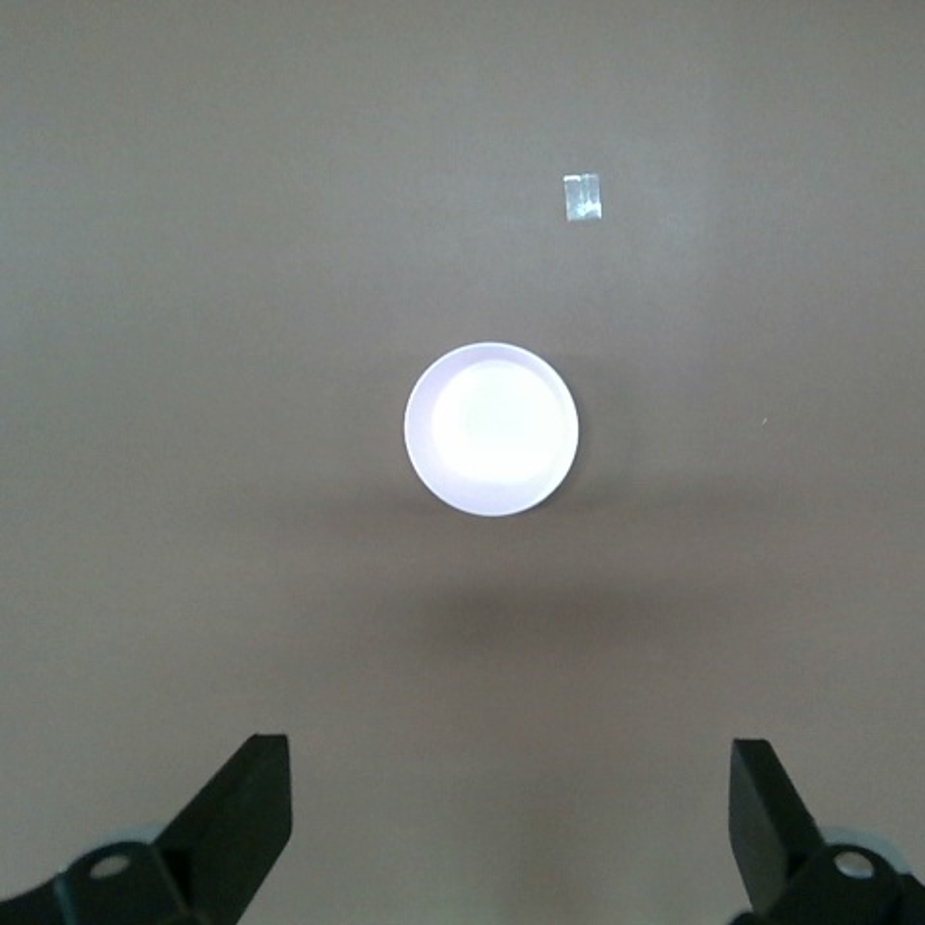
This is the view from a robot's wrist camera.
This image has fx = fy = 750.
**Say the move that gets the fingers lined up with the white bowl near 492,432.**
Left by 4.2 centimeters; up by 5.6 centimeters

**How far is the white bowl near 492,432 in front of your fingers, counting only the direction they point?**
39.9 centimeters

